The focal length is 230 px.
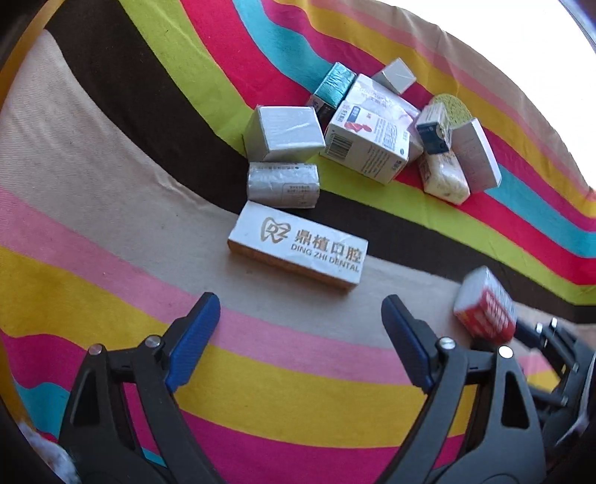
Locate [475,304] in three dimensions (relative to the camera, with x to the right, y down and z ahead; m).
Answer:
(0.123, 0.048, 0.123)

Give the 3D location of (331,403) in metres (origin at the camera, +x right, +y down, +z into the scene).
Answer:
(0.016, 0.092, 0.102)

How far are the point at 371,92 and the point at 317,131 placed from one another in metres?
0.104

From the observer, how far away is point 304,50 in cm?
19.3

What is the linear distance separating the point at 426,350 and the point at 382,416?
73mm

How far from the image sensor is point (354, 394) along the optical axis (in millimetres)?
106

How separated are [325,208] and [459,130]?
0.670ft

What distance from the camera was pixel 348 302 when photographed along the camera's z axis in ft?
0.437

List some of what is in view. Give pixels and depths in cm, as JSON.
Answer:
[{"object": "plain white box", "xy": [476, 156], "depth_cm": 19.9}, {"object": "blue-ended carton", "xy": [431, 128], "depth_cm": 17.6}, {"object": "small grey box", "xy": [394, 76], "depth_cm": 19.4}, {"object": "silver box", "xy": [284, 133], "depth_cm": 13.8}, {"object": "teal pack", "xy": [333, 84], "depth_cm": 18.1}, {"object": "white medicine box", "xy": [369, 143], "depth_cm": 15.7}]

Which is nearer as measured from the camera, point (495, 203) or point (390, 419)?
point (390, 419)

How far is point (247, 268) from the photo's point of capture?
0.131 metres

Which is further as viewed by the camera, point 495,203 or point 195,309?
point 495,203

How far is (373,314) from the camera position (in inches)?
5.19

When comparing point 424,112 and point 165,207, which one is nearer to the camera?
point 165,207

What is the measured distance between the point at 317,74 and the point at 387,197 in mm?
155

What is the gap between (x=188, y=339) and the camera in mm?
76

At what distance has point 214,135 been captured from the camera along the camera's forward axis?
0.490ft

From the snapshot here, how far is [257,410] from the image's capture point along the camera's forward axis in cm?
9.3
